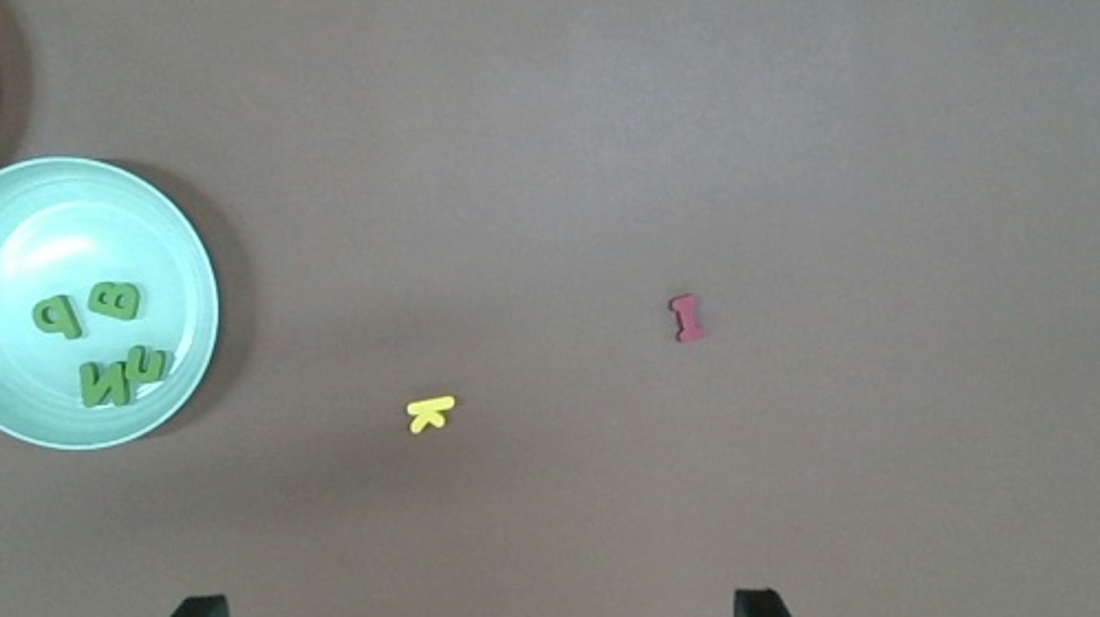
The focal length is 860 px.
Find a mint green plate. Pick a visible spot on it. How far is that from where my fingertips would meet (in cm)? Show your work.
Where the fingertips would meet: at (483, 605), depth: about 16.4 cm
Mint green plate: at (47, 236), depth: about 58.2 cm
Ahead = object depth - fingertip depth = 58.2 - 16.4 = 41.8 cm
Right of the fingertips: about -32.8 cm
Down from the fingertips: about -9.9 cm
Distance = sqrt(ahead^2 + right^2 + down^2) = sqrt(41.8^2 + (-32.8)^2 + (-9.9)^2) = 54.0 cm
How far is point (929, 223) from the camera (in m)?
0.609
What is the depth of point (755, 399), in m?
0.619
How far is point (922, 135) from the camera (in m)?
0.602
